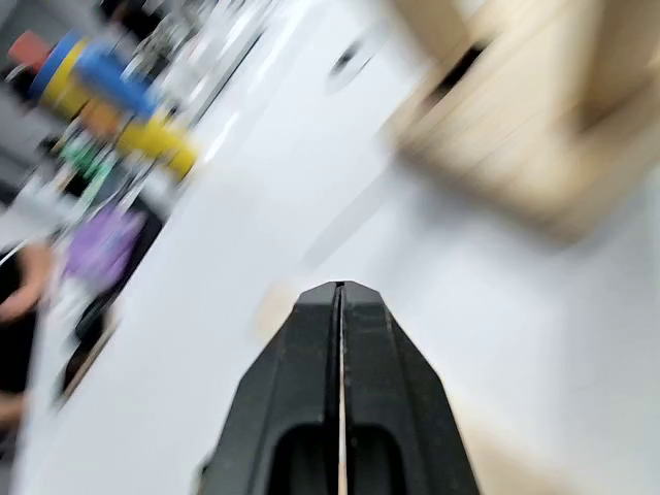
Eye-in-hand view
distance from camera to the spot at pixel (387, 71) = 10.6 in.
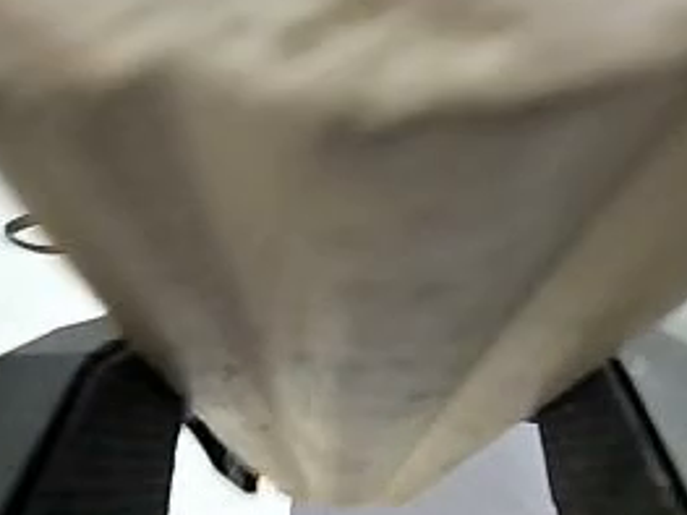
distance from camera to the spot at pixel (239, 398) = 3.0 in.
